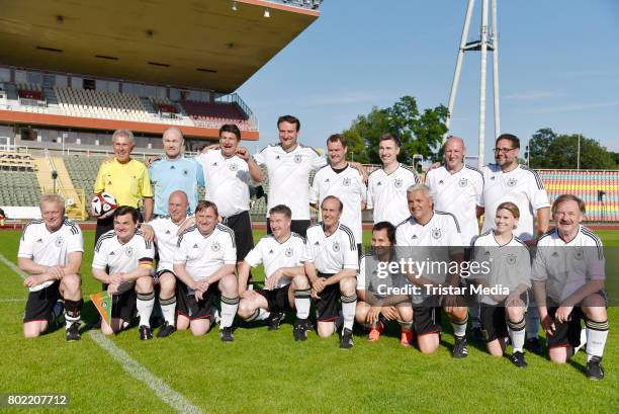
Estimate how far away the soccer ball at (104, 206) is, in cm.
534.4
